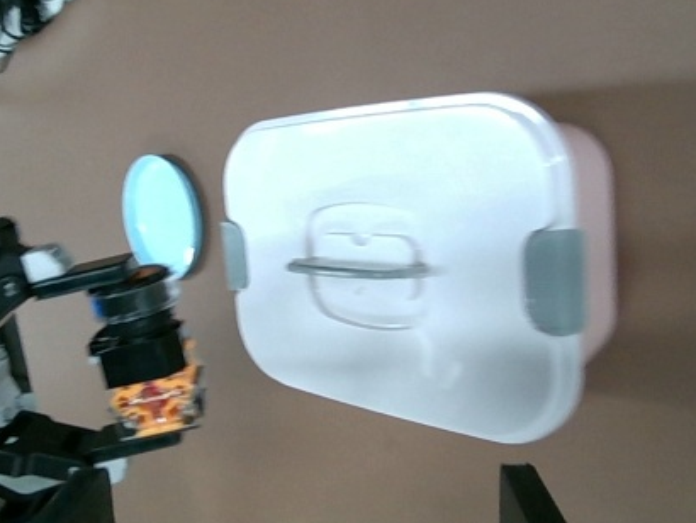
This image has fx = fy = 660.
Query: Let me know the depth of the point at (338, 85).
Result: 69.1 centimeters
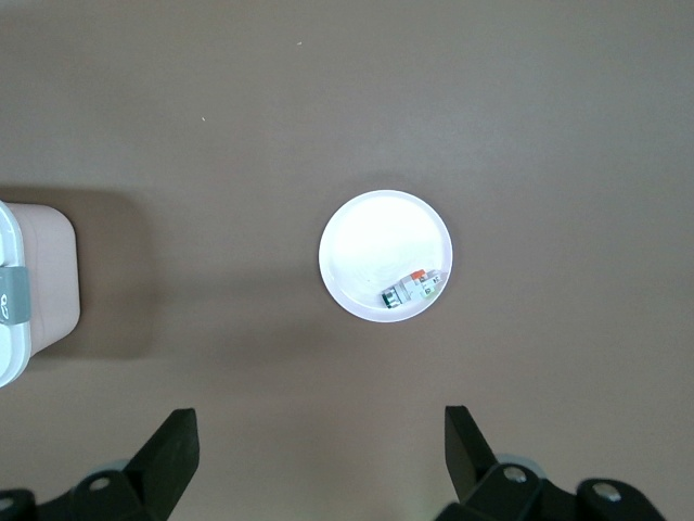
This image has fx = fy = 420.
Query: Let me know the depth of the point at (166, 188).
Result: 59.2 centimeters
